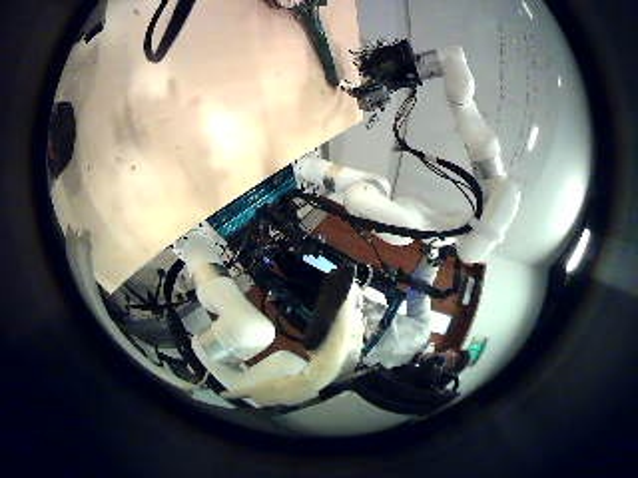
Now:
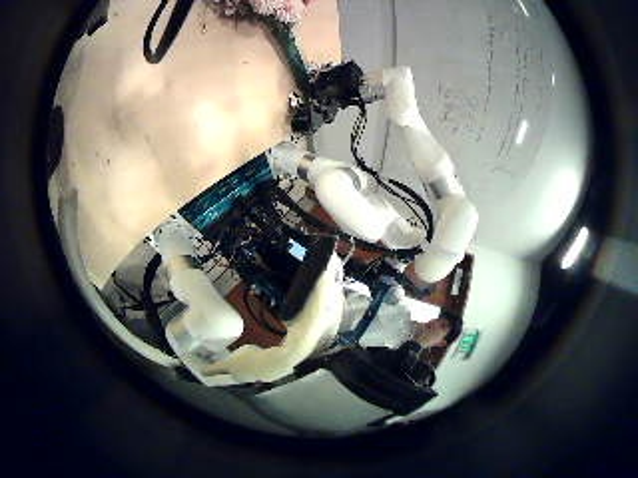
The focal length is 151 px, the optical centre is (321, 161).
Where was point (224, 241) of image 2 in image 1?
[245, 248]
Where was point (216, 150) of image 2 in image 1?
[247, 160]
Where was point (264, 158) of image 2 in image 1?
[290, 168]
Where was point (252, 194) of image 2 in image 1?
[277, 203]
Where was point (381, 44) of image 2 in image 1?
hidden
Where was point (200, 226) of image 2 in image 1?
[225, 233]
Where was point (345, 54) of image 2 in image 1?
hidden
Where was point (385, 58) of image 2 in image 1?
hidden
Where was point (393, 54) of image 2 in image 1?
hidden
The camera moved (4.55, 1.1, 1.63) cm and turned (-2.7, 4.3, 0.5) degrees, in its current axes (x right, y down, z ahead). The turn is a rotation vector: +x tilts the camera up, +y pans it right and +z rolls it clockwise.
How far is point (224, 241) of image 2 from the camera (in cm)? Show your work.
In image 1: (245, 248)
Lens distortion: too large to triangulate
Estimated depth: about 47.0 cm
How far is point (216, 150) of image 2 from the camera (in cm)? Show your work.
In image 1: (247, 160)
Lens distortion: too large to triangulate
Estimated depth: about 31.4 cm
